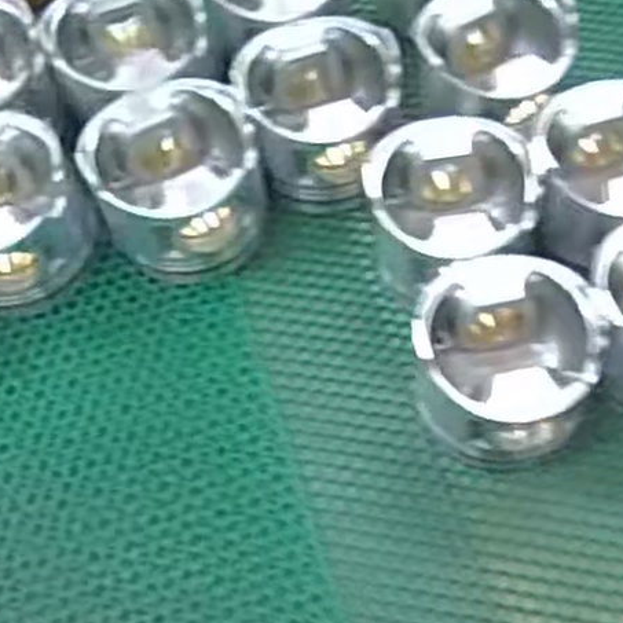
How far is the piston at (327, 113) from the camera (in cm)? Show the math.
Edges: (317, 16), (316, 211)
Real span ≈ 14.2 cm
Span in pixels = √((317 - 316)² + (211 - 16)²) = 195 px
Focal length ≈ 1020 px
Depth = focal length × real span / span in pixels = 1020 × 14.2 / 195 = 74.3 cm
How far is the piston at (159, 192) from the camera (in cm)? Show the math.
Edges: (174, 80), (174, 281)
Real span ≈ 14.0 cm
Span in pixels = 281 - 80 = 201 px
Depth = focal length × real span / span in pixels = 1020 × 14.0 / 201 = 71.0 cm
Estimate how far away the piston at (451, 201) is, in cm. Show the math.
Edges: (412, 122), (412, 307)
Real span ≈ 12.9 cm
Span in pixels = 307 - 122 = 185 px
Depth = focal length × real span / span in pixels = 1020 × 12.9 / 185 = 71.1 cm
